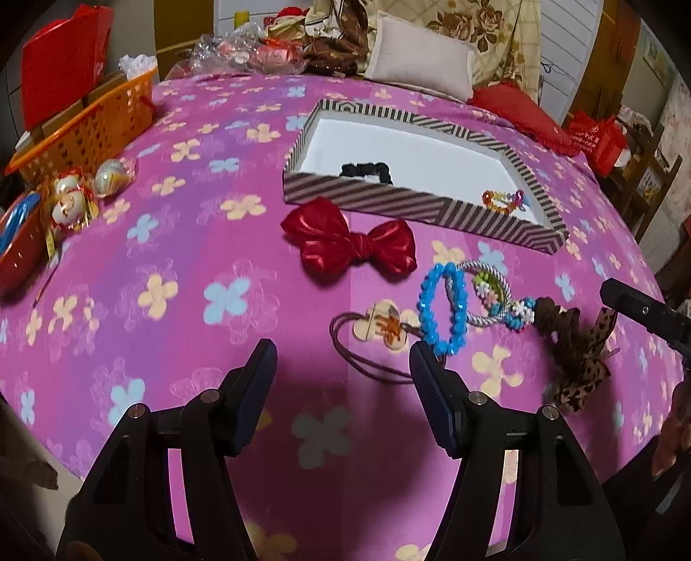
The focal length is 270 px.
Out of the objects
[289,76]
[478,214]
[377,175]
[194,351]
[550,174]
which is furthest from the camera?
[289,76]

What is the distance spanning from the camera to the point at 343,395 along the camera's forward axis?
0.501 feet

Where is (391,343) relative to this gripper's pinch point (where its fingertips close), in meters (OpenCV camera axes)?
(0.033, 0.006, 0.040)

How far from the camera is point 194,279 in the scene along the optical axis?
0.608 ft

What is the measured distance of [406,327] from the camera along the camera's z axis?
0.591ft

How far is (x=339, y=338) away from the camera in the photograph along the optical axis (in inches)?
6.81

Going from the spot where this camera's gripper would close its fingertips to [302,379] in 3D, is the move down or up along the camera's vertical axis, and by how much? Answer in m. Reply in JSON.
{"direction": "down", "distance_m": 0.025}

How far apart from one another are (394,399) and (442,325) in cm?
6.8

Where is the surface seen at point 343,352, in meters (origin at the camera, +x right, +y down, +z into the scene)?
(0.001, 0.045, 0.168)

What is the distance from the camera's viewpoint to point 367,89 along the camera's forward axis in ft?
1.67

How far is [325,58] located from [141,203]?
78.1 cm

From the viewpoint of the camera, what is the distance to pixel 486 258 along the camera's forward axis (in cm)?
23.3

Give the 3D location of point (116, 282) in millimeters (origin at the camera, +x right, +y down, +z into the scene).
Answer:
(-198, 0, 172)

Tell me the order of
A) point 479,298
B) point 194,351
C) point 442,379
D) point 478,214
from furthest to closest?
point 478,214
point 479,298
point 194,351
point 442,379

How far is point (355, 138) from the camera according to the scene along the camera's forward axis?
0.33m

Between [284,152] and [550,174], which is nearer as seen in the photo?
[284,152]

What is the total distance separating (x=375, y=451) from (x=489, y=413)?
3.73 inches

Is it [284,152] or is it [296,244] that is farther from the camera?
[284,152]

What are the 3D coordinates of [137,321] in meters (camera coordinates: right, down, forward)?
(-0.156, 0.030, 0.158)

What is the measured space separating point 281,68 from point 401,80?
400mm

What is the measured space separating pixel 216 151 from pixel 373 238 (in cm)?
24.5

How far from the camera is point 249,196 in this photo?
0.801ft

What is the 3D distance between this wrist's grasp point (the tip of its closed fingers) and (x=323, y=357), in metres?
0.04

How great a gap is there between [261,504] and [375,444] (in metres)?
0.08

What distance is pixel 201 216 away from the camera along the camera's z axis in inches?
8.76

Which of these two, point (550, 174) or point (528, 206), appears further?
point (550, 174)

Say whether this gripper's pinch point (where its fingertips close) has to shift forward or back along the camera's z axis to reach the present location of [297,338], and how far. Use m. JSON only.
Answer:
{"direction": "forward", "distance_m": 0.040}
